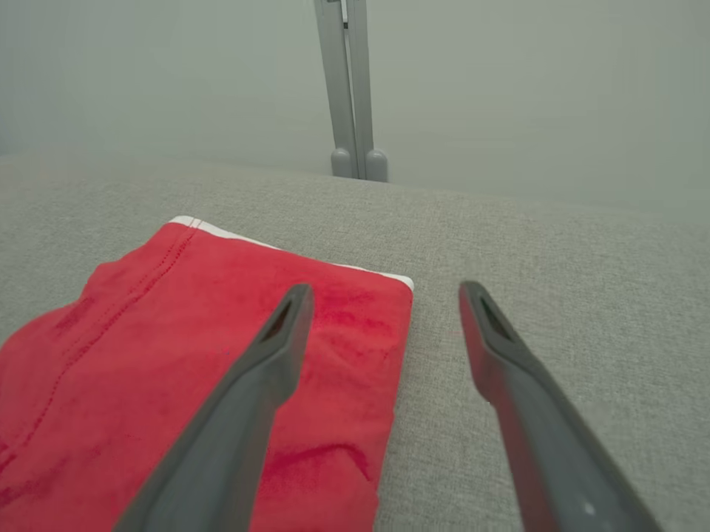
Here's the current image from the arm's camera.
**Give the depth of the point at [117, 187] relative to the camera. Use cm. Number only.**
36.7

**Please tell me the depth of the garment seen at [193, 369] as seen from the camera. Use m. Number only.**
0.148

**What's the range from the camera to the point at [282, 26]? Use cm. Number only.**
56.0

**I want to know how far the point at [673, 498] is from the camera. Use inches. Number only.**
5.5

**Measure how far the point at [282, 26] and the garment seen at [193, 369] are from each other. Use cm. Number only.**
58.4

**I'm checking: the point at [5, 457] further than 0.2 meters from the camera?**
no

